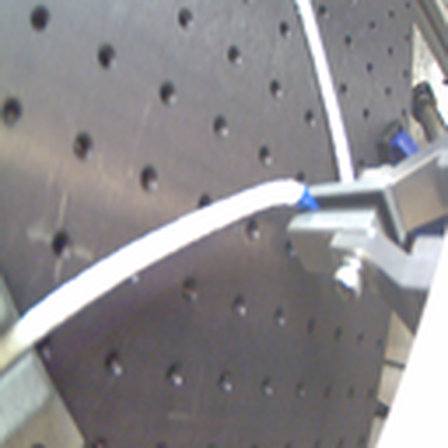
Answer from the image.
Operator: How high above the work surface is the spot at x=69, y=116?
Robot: 0.0 centimeters
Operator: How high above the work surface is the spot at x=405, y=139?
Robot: 1.5 centimeters
